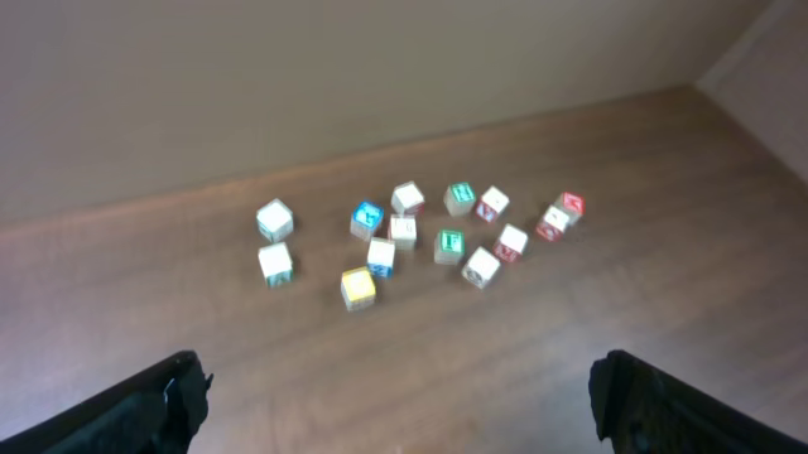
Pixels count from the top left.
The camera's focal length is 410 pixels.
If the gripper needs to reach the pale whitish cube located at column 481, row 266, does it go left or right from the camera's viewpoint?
Right
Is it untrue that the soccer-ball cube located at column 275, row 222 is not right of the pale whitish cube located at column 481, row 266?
No
